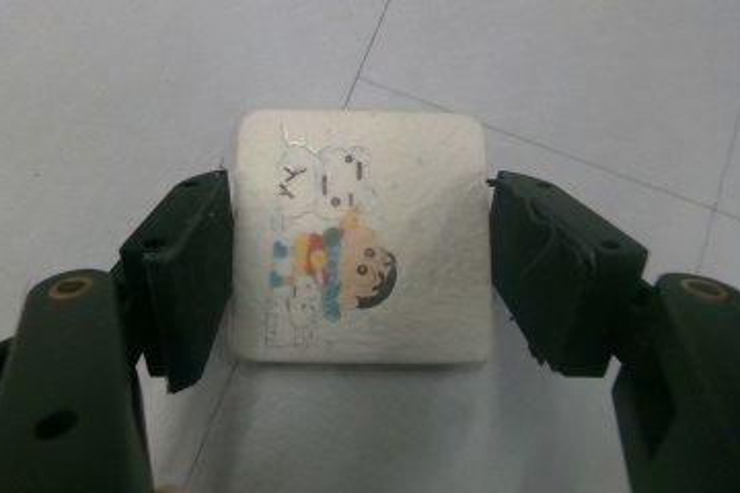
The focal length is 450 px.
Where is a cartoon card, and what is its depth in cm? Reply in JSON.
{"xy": [362, 268], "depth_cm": 8.7}
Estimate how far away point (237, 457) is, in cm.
9.7
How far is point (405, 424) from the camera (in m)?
0.098
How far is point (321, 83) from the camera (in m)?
0.111
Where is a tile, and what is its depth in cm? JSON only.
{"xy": [607, 79], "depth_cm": 11.0}
